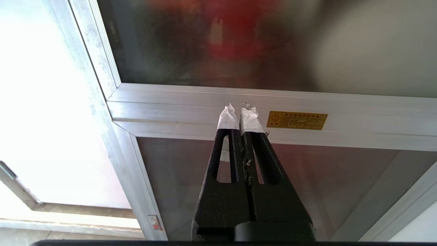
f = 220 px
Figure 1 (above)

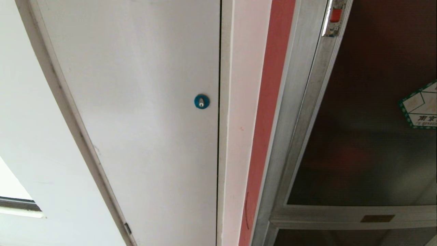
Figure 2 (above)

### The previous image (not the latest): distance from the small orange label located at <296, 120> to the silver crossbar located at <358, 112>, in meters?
0.094

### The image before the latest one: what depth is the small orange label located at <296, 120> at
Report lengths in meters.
0.348

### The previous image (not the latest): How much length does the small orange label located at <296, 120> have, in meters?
0.091

